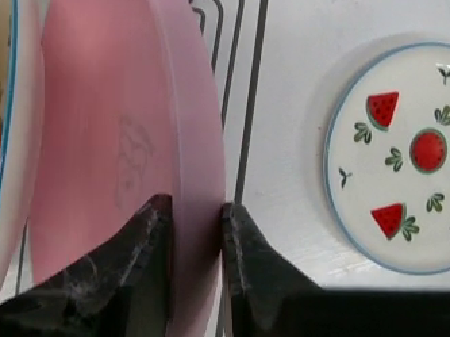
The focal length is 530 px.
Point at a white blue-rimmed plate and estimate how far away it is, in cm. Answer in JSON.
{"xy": [423, 167], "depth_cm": 47.9}
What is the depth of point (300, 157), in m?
0.45
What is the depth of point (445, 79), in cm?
47.7
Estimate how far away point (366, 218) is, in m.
0.47
